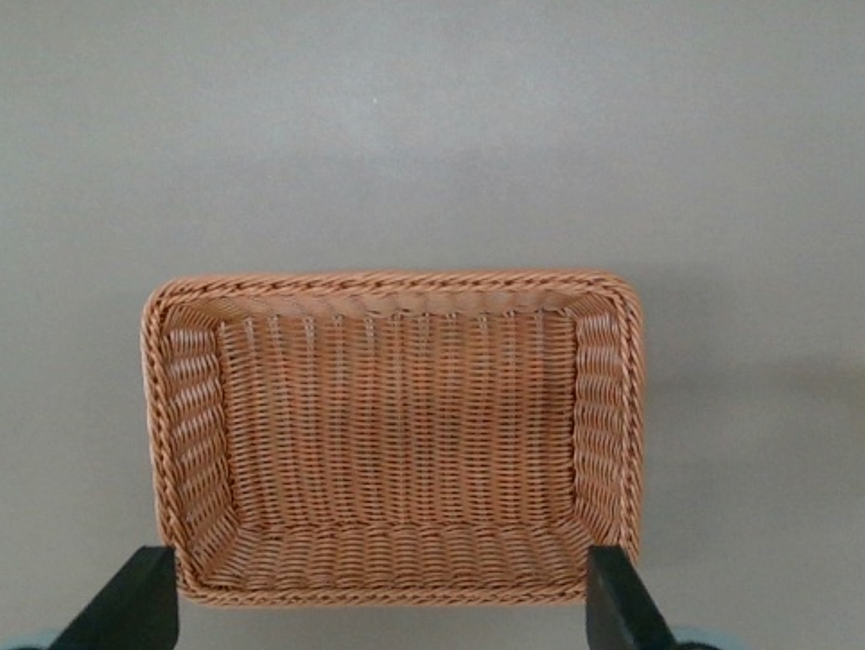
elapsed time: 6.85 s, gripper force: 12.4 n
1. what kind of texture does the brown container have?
a woven wicker texture
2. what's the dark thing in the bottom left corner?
a gripper finger
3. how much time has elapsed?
6.85 seconds have elapsed.
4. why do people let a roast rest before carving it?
resting lets the juices settle back into the meat so it stays moist when it's cut.
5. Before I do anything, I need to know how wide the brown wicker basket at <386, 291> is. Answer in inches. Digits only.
9.3
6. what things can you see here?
there's an empty brown wicker basket on a plain grey surface, with two dark gripper fingers at the bottom edge.
